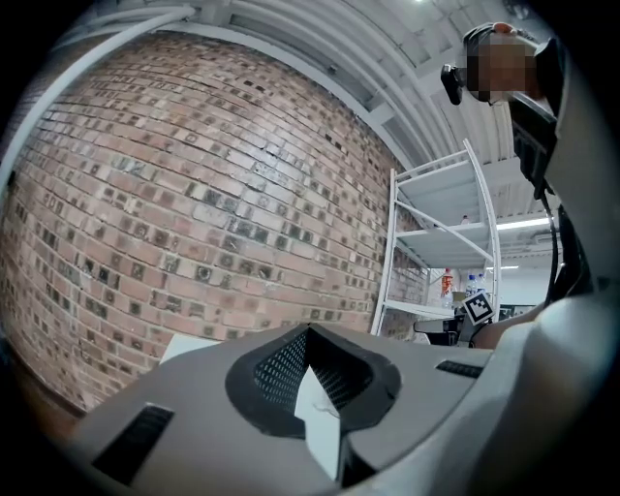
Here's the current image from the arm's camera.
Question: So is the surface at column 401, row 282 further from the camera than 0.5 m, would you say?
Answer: yes

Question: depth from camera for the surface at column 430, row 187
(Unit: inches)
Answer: 33.8 in

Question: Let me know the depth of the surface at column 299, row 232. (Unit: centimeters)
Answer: 59.4 cm

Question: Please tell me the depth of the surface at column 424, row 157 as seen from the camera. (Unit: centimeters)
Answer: 130.0 cm

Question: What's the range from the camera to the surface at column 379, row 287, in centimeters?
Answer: 85.7 cm

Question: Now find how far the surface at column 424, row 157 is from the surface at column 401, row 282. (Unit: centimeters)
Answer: 149.2 cm

